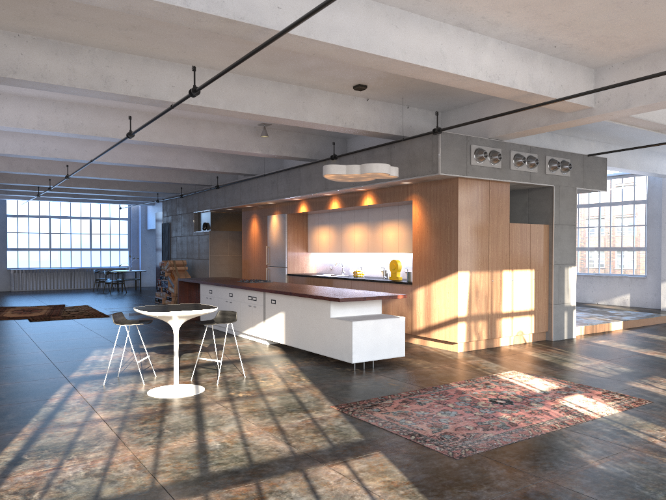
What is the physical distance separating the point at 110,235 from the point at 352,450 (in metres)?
22.9

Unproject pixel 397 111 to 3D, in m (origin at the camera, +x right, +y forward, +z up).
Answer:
(0.64, 9.37, 2.46)

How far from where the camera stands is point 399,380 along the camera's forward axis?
704cm

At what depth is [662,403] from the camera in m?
5.99

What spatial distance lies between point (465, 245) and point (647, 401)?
12.0 feet

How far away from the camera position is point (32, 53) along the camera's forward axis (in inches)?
251

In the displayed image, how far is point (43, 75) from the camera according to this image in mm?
6454

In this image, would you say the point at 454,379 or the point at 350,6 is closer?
the point at 350,6

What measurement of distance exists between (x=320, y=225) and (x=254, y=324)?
390 centimetres

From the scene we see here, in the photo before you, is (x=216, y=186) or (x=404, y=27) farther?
(x=216, y=186)

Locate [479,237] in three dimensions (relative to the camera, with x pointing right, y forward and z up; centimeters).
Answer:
(192, 913, 40)

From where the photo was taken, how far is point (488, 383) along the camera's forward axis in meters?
6.83

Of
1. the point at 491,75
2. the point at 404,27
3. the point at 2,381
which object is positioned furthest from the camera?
the point at 2,381

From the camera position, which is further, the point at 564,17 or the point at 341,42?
the point at 564,17

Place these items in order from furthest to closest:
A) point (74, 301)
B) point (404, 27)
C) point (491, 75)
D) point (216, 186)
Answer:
point (74, 301), point (216, 186), point (491, 75), point (404, 27)

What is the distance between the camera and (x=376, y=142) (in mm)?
11458

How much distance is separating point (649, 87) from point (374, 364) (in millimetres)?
4951

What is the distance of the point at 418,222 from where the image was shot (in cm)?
961

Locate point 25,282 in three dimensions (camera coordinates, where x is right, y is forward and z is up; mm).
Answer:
(-13060, 22668, -771)

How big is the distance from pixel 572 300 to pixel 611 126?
3.51 metres

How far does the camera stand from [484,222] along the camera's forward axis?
920 centimetres

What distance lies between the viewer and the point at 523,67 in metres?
6.77

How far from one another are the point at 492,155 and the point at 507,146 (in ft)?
1.59
